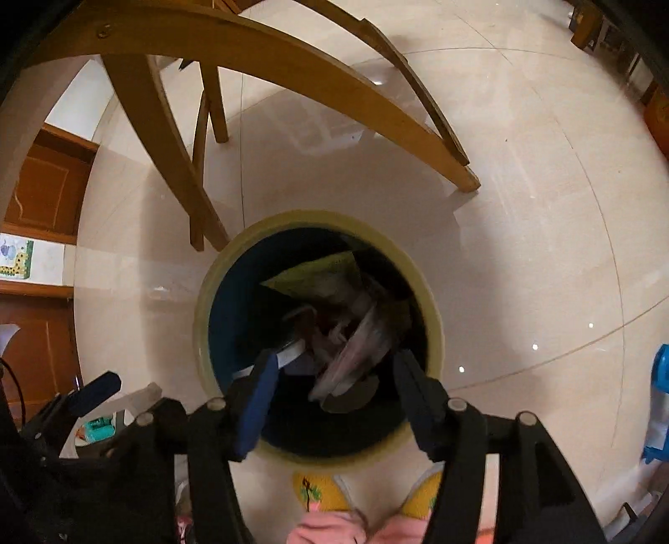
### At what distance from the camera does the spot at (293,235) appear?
approx. 9.2 in

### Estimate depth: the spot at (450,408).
approx. 2.9 in

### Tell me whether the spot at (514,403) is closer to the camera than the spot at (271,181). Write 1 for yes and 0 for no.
1

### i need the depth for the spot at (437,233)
approx. 16.0 in

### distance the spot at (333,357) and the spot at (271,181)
approx. 16.0 in

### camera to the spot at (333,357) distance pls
approx. 11.9 in

